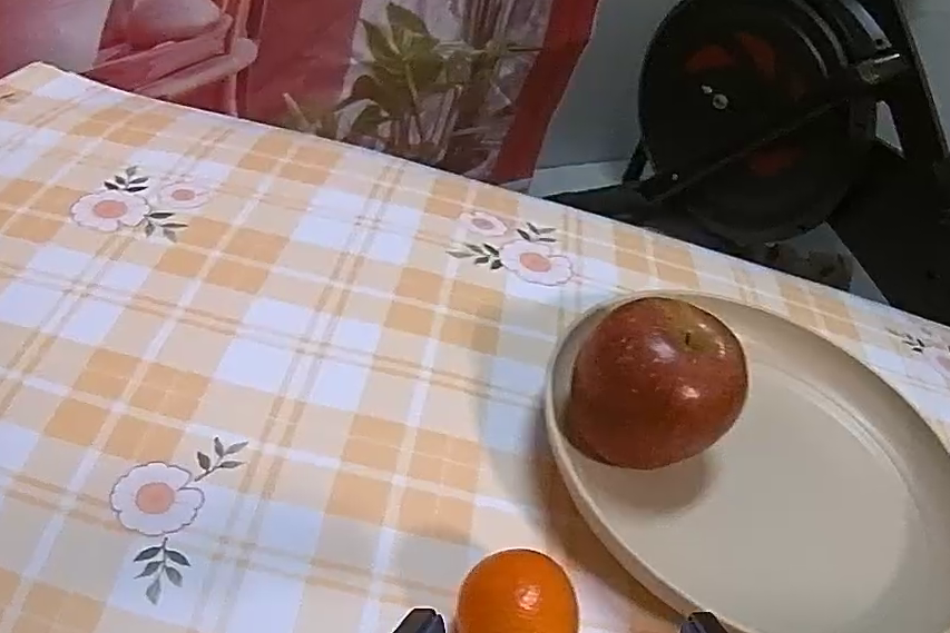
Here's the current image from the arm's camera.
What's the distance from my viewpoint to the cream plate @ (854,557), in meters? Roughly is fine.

It's roughly 0.32 m from the lens.

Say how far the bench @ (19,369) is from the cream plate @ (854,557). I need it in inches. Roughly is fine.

Close to 13 in.

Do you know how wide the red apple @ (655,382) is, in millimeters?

I'd estimate 65 mm.

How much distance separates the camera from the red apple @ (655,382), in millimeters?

Approximately 280 mm.

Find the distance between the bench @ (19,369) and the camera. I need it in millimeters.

It's 260 mm away.

